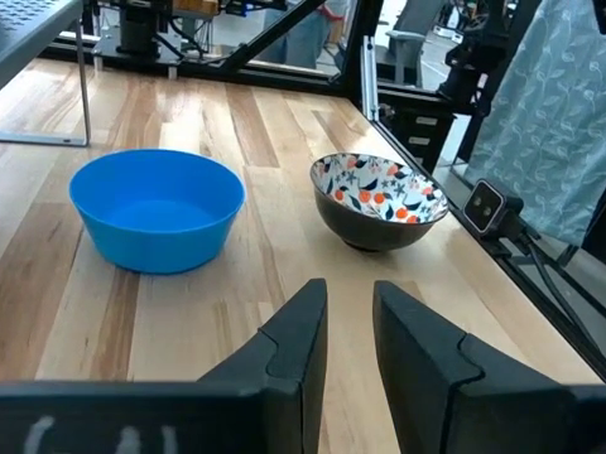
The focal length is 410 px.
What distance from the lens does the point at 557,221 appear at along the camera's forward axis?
2434 mm

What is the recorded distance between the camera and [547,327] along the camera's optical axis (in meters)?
0.333

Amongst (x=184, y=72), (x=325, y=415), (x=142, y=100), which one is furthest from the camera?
(x=184, y=72)

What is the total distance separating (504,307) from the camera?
345 millimetres

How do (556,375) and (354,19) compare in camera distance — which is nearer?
(556,375)

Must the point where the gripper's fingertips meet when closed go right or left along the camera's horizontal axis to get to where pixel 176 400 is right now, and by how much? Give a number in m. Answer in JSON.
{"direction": "left", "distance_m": 0.025}

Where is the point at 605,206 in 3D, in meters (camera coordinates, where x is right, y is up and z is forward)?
(1.644, 0.114, 2.135)

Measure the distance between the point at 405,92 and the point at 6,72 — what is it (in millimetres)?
754

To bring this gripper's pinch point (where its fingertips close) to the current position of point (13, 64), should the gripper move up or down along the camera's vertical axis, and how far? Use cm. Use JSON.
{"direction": "up", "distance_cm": 10.6}

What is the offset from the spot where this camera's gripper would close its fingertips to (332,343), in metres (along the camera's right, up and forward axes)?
(0.006, -0.059, 0.167)

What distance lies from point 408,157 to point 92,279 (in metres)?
0.457

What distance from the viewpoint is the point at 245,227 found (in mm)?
371

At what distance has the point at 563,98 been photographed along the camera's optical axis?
2.315 metres

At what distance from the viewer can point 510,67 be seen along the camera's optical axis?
8.584ft

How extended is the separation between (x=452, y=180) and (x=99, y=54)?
2844 mm

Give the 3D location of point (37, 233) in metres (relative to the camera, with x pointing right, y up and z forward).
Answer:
(-0.200, -0.005, 0.315)

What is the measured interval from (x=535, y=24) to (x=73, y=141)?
2.808m

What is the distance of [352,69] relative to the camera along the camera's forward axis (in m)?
0.748

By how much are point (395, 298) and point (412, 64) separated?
313.2 cm

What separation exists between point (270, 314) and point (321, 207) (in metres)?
0.108

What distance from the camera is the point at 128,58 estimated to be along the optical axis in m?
0.657

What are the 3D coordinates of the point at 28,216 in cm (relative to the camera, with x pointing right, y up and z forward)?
(-21.7, 0.8, 33.0)

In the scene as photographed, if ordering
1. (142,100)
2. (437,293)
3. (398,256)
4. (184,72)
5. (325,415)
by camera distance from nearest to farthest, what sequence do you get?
(325,415) < (437,293) < (398,256) < (142,100) < (184,72)

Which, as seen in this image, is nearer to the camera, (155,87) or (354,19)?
(155,87)

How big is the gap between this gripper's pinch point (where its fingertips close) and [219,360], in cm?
16.6

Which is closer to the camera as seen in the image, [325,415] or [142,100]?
[325,415]

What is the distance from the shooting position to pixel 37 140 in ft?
1.402
